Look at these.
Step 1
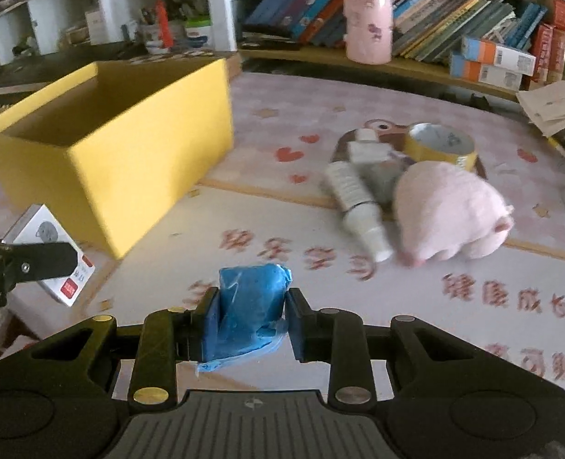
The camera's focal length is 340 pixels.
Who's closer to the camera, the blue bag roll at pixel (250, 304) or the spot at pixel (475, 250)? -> blue bag roll at pixel (250, 304)
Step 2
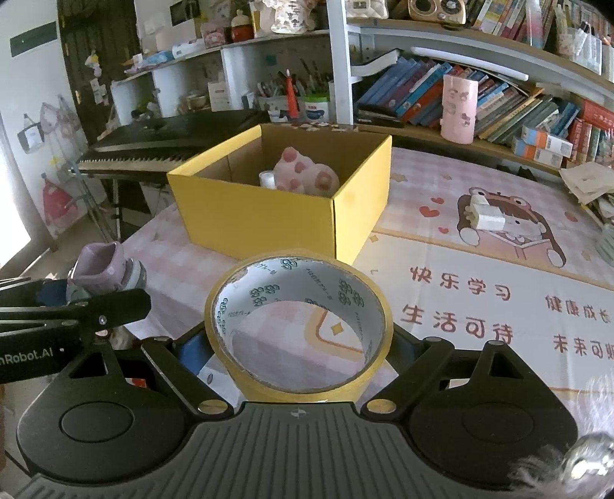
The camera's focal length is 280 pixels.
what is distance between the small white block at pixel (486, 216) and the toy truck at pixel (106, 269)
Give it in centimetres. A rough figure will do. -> 46
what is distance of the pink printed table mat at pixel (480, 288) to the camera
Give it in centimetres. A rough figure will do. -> 30
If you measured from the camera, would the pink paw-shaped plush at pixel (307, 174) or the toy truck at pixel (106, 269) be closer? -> toy truck
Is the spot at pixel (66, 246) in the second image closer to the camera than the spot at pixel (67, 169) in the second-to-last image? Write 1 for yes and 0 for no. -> 0
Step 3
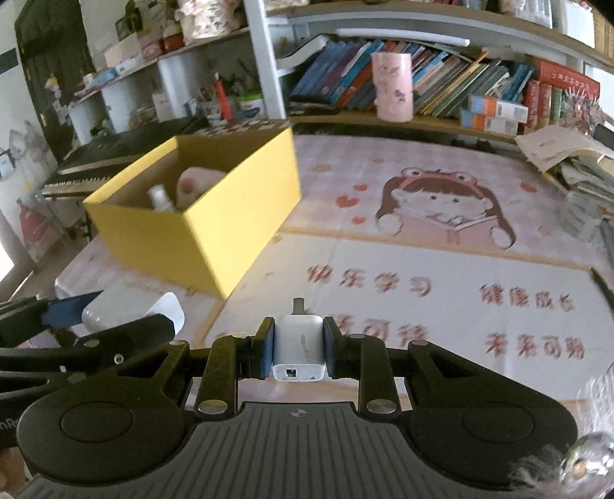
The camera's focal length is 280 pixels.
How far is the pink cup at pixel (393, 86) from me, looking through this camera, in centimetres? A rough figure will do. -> 52
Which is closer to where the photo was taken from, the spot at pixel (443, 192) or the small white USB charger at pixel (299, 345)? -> small white USB charger at pixel (299, 345)
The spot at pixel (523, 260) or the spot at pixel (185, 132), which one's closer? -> spot at pixel (523, 260)
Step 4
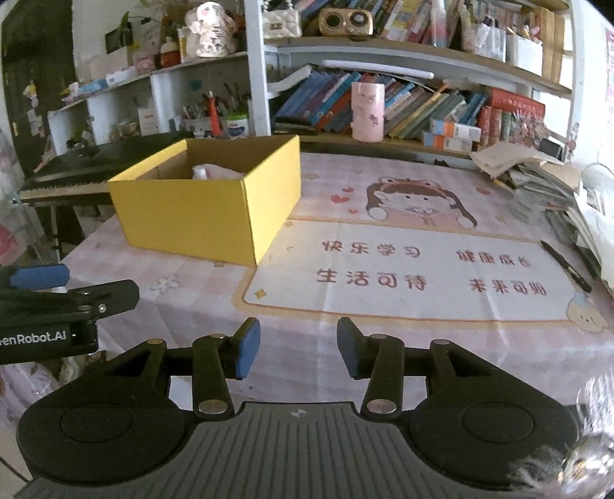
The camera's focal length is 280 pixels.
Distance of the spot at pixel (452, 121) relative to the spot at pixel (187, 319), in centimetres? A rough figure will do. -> 80
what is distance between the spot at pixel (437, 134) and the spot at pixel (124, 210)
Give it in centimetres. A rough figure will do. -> 76
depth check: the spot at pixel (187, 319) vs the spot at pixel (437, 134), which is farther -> spot at pixel (437, 134)
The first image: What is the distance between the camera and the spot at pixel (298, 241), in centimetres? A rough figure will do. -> 31
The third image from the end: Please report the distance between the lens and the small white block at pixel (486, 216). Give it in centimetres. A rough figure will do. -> 36
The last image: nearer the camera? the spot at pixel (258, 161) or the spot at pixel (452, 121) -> spot at pixel (258, 161)
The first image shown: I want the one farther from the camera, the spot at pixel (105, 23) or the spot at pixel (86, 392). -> spot at pixel (105, 23)
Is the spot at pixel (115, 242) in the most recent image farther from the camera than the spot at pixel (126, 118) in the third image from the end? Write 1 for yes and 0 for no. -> 0
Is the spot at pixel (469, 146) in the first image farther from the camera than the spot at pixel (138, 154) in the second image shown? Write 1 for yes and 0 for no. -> 0
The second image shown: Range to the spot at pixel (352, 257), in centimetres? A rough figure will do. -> 35
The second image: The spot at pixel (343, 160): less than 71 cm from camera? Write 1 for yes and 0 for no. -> 1
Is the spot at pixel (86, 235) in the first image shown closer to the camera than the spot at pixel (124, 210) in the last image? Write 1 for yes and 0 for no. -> 1
